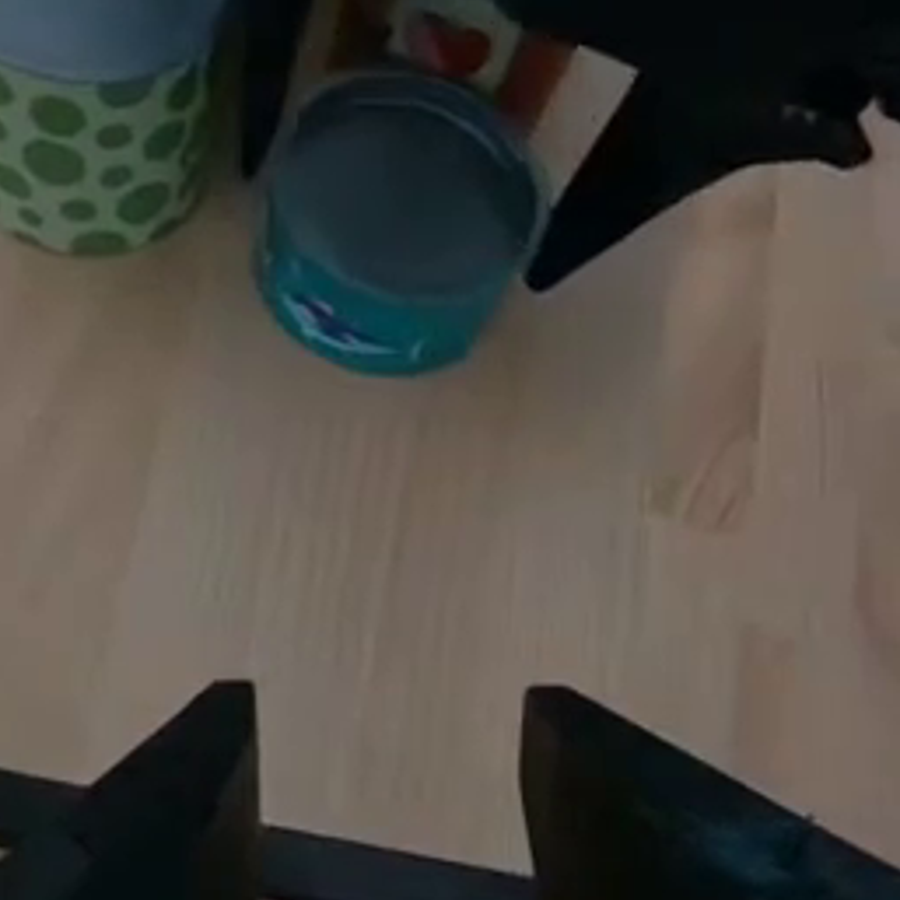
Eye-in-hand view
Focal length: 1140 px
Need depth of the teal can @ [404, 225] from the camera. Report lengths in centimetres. 25.3 centimeters
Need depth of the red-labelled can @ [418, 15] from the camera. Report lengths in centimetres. 25.8 centimeters
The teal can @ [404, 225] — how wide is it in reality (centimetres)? 6.0 centimeters
